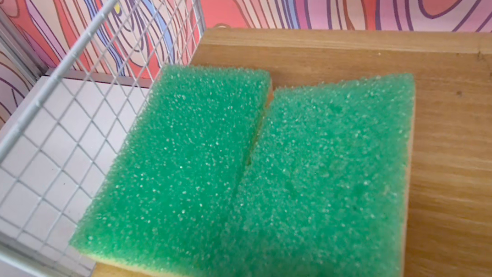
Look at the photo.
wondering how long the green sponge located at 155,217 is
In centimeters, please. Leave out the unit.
11.3
